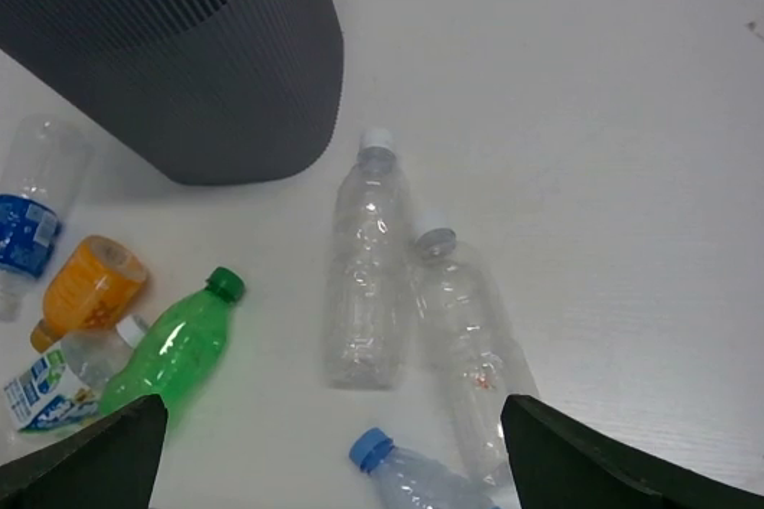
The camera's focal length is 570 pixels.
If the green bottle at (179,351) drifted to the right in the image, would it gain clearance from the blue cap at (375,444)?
no

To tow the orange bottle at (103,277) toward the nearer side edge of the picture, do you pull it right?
no

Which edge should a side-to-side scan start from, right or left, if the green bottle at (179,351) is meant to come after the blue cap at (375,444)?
right

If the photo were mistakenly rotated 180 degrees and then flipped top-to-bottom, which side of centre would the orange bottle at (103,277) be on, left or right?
right

